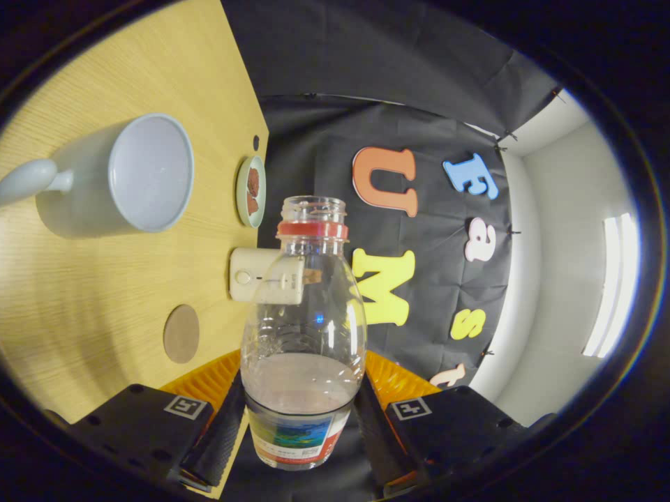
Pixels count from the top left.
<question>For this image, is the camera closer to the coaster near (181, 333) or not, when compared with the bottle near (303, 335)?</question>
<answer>No</answer>
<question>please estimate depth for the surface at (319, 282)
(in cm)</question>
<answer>9.4 cm</answer>
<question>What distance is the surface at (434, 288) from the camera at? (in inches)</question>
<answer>38.5 in</answer>
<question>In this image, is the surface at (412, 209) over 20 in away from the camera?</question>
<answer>Yes</answer>
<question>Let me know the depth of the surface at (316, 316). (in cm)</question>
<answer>8.8 cm</answer>
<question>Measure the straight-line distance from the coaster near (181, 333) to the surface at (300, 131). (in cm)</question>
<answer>90.4 cm</answer>
